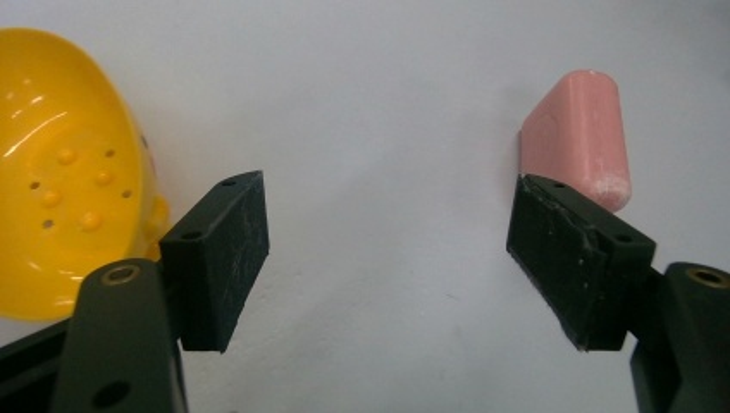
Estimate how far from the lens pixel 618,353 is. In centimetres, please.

It's about 18.4 cm away.

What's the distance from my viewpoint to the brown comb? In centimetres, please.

I can't spot any brown comb.

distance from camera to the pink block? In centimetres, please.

17.2 cm.

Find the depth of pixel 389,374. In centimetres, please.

That's 16.8 cm.

